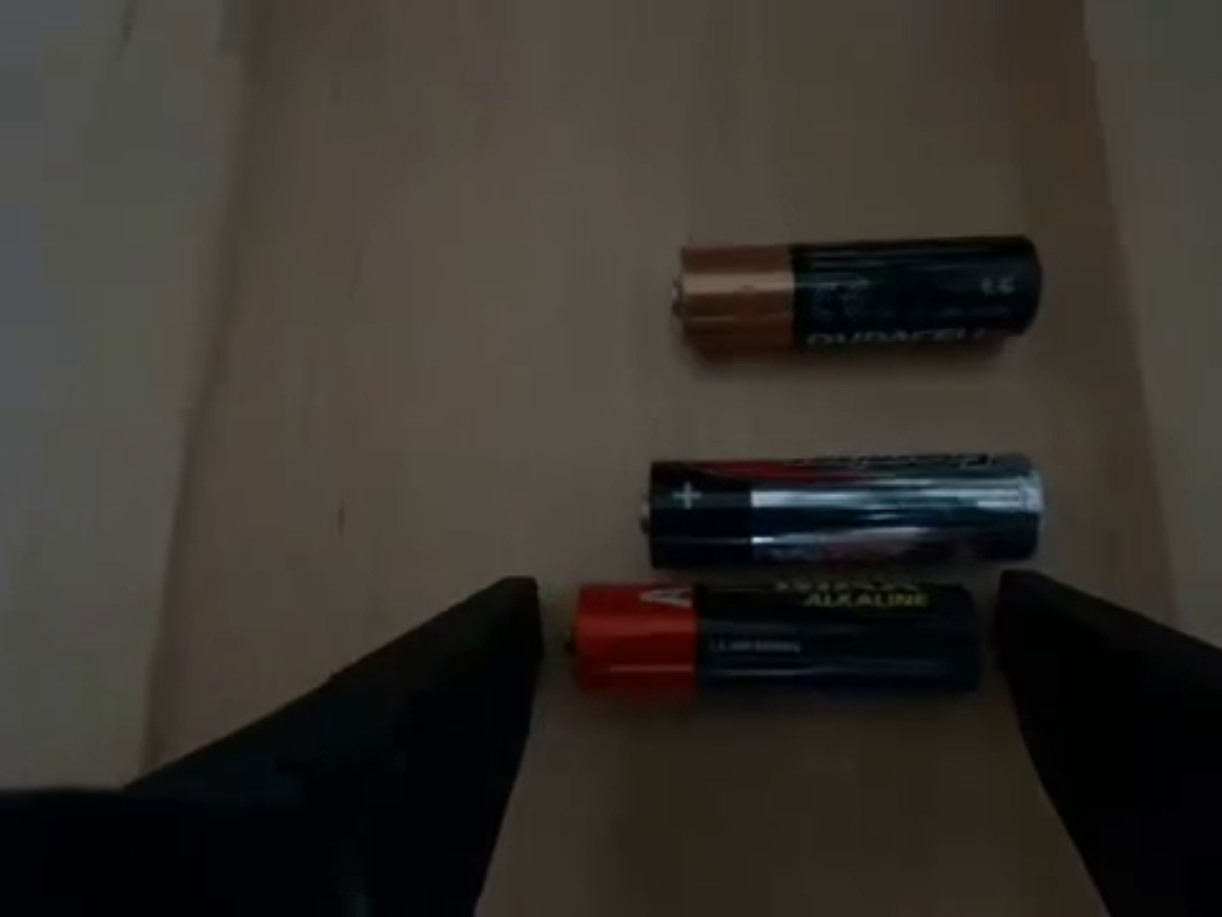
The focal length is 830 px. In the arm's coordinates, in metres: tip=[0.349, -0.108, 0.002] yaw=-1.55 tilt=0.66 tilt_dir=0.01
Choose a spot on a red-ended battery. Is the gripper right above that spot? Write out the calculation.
Red-ended battery: at (775, 635)
Going straight down, the gripper lands at: (774, 609)
Gap right in the image ≈ 0.000 m
Gap up in the image ≈ -0.004 m
Image right, in the arm's axes = (cos(yaw), sin(yaw)) = (cos(-1.55), sin(-1.55)) = (0.021, -1.000)
Image up, in the arm's axes = (-sin(yaw), cos(yaw)) = (1.000, 0.021)
Move = gap right · image right + gap up · image up = 0.000 · (0.021, -1.000) + (-0.004) · (1.000, 0.021) = (-0.004, 0.000) m
New position = tip + move = (0.349, -0.108) + (-0.004, 0.000) = (0.345, -0.108) m
Distance to move = √((-0.004)² + 0.000²) = 0.004 m
Lined up (within 0.02 m)? 0.004 < 0.02, so yes
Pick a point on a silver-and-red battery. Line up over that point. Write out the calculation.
Silver-and-red battery: at (846, 510)
Going straight down, the gripper lands at: (774, 609)
Gap right in the image ≈ 0.008 m
Gap up in the image ≈ 0.010 m
Image right, in the arm's axes = (cos(yaw), sin(yaw)) = (cos(-1.55), sin(-1.55)) = (0.021, -1.000)
Image up, in the arm's axes = (-sin(yaw), cos(yaw)) = (1.000, 0.021)
Move = gap right · image right + gap up · image up = 0.008 · (0.021, -1.000) + 0.010 · (1.000, 0.021) = (0.010, -0.008) m
New position = tip + move = (0.349, -0.108) + (0.010, -0.008) = (0.359, -0.116) m
Distance to move = √(0.010² + (-0.008)²) = 0.013 m
Lined up to begin with (within 0.02 m)? 0.013 < 0.02, so yes
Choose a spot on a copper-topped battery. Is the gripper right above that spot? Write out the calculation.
Copper-topped battery: at (859, 296)
Going straight down, the gripper lands at: (774, 609)
Gap right in the image ≈ 0.012 m
Gap up in the image ≈ 0.039 m
Image right, in the arm's axes = (cos(yaw), sin(yaw)) = (cos(-1.55), sin(-1.55)) = (0.021, -1.000)
Image up, in the arm's axes = (-sin(yaw), cos(yaw)) = (1.000, 0.021)
Move = gap right · image right + gap up · image up = 0.012 · (0.021, -1.000) + 0.039 · (1.000, 0.021) = (0.039, -0.011) m
New position = tip + move = (0.349, -0.108) + (0.039, -0.011) = (0.388, -0.119) m
Distance to move = √(0.039² + (-0.011)²) = 0.041 m
Lined up (within 0.02 m)? 0.041 ≥ 0.02, so no
